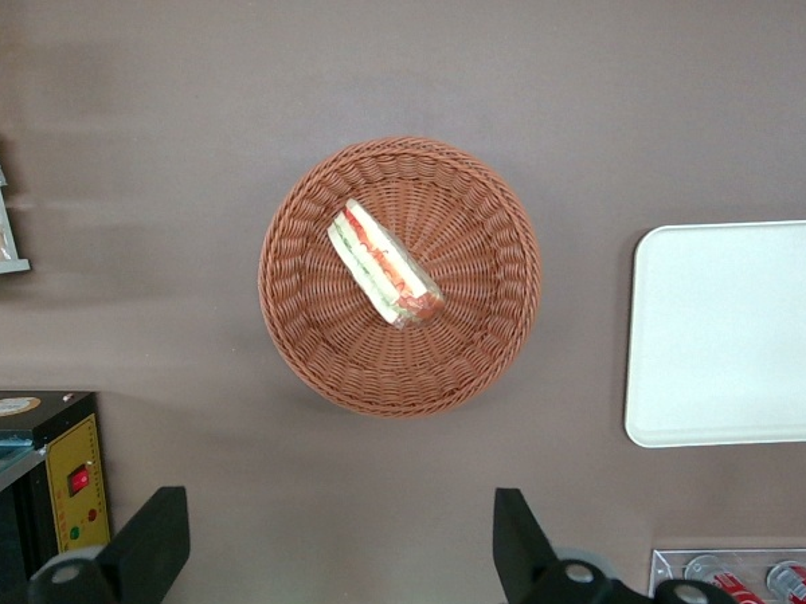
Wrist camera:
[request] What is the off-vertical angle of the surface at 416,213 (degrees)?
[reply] ~88 degrees
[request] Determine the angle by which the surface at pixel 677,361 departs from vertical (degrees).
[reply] ~90 degrees
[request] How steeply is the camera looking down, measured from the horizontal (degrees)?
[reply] ~81 degrees
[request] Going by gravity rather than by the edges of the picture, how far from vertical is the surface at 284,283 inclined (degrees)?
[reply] ~32 degrees
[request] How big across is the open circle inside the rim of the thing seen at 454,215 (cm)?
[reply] ~28cm
